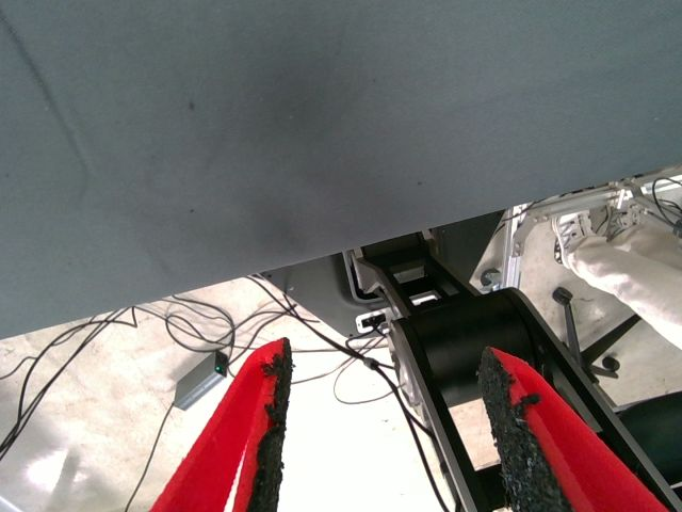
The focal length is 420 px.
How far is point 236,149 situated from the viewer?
171 millimetres

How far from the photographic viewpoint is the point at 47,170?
0.526 ft

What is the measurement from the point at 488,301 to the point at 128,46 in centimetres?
45.9

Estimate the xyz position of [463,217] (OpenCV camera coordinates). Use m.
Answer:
(0.059, -0.022, 0.213)

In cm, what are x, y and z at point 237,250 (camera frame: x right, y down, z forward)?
(-5.2, -0.5, 19.6)

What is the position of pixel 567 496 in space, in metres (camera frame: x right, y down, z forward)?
(0.034, 0.036, 0.063)

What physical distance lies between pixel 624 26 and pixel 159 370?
4.772 feet

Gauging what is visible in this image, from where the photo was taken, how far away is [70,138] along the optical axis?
15.6cm

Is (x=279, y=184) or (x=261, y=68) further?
(x=279, y=184)

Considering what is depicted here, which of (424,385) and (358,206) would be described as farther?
(424,385)

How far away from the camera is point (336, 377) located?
4.973ft

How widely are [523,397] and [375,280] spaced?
74.9 cm

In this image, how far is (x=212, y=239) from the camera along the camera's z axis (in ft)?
0.624

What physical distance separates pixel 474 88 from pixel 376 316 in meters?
0.814

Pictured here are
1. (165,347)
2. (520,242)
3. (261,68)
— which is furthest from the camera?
(165,347)

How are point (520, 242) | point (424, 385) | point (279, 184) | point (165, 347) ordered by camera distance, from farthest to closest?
point (165, 347)
point (520, 242)
point (424, 385)
point (279, 184)

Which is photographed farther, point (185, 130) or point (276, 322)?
point (276, 322)

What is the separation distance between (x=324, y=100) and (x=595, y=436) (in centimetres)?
14.7

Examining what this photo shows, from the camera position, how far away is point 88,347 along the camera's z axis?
4.079 feet

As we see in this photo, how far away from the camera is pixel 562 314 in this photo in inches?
61.27

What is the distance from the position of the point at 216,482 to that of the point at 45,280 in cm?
17.1

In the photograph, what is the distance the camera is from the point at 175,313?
4.062 ft

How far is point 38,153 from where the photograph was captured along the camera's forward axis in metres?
0.157
